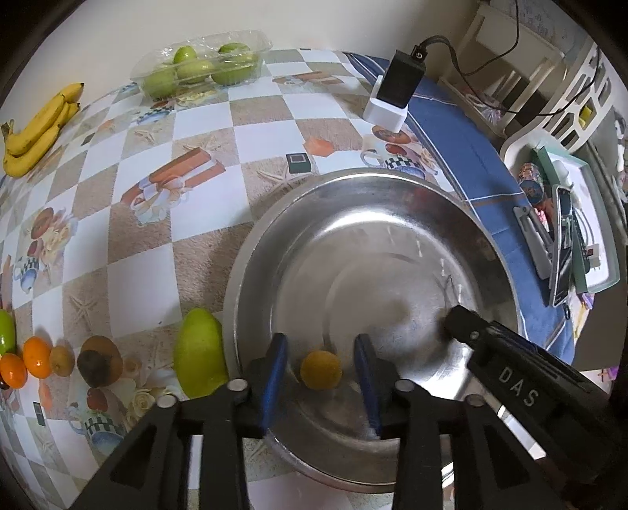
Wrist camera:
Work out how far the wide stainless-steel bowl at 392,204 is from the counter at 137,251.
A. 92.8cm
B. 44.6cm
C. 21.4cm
C
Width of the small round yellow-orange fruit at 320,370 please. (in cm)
2.5cm
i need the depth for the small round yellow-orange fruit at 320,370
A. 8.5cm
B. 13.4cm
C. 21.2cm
B
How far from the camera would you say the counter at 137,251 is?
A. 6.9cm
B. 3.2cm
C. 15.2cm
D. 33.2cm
C
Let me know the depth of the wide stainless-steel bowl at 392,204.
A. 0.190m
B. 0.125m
A
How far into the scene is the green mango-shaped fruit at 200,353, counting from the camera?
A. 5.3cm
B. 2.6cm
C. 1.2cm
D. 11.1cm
D
